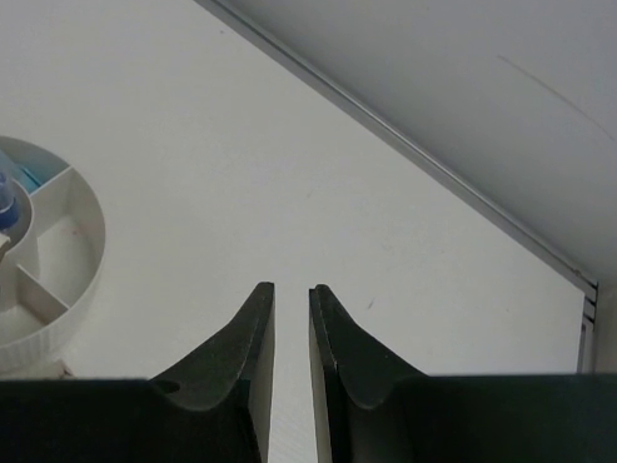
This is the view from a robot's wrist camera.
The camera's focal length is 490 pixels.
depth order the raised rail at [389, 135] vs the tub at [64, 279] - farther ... The raised rail.
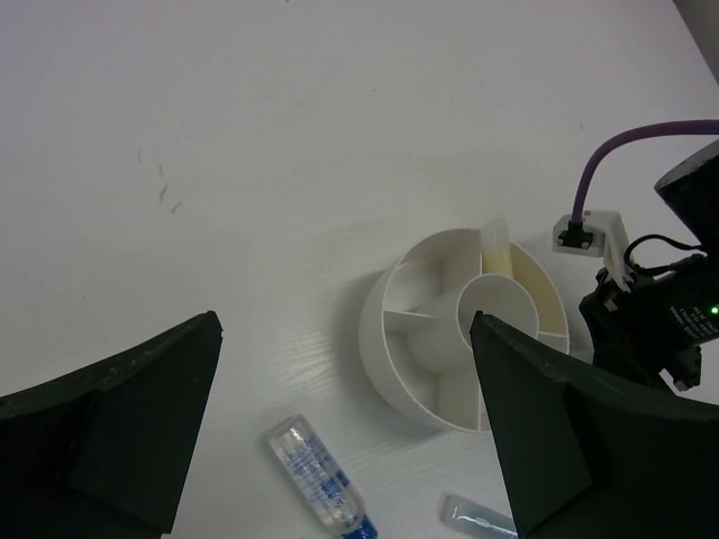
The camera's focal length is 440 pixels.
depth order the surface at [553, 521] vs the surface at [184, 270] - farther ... The surface at [184, 270].
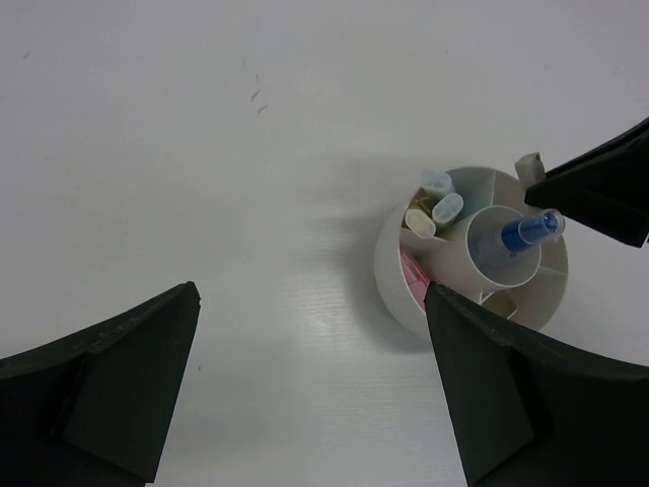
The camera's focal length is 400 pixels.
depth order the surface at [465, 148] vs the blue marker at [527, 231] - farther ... The surface at [465, 148].
